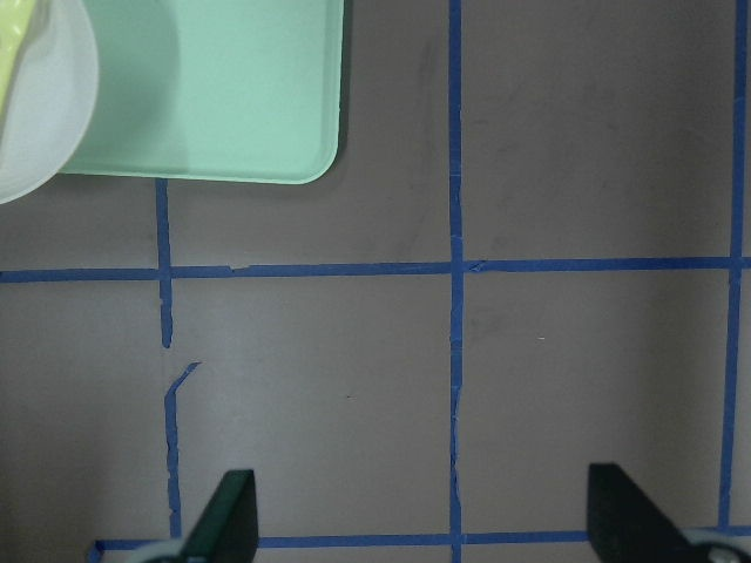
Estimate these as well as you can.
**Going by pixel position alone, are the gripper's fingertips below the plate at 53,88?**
yes

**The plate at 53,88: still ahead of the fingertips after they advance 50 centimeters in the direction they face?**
no

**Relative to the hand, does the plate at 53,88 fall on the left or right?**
left

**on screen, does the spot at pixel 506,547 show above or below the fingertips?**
below

